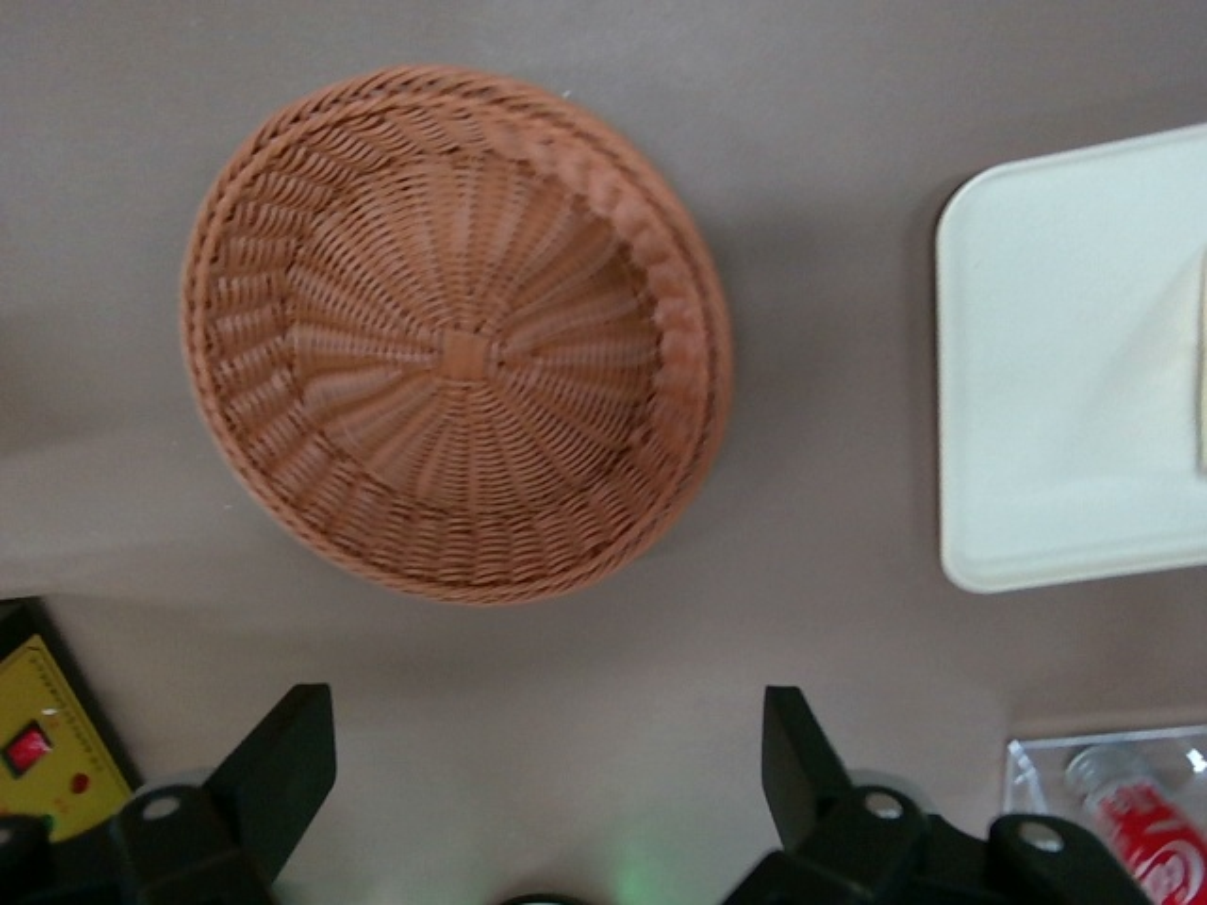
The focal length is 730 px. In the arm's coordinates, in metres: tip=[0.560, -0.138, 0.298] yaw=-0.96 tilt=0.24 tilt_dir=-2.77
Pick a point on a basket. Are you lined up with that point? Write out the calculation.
Basket: at (459, 353)
Spot straight below the gripper: (612, 361)
Gap right in the image ≈ -0.089 m
Gap up in the image ≈ 0.005 m
Image right, in the arm's axes = (cos(yaw), sin(yaw)) = (cos(-0.96), sin(-0.96)) = (0.574, -0.819)
Image up, in the arm's axes = (-sin(yaw), cos(yaw)) = (0.819, 0.574)
Move = gap right × image right + gap up × image up = -0.089 × (0.574, -0.819) + 0.005 × (0.819, 0.574) = (-0.047, 0.076) m
New position = tip + move = (0.560, -0.138) + (-0.047, 0.076) = (0.513, -0.062) m
Length of the move = √((-0.047)² + 0.076²) = 0.089 m
Lined up (within 0.02 m)? 0.089 ≥ 0.02, so no
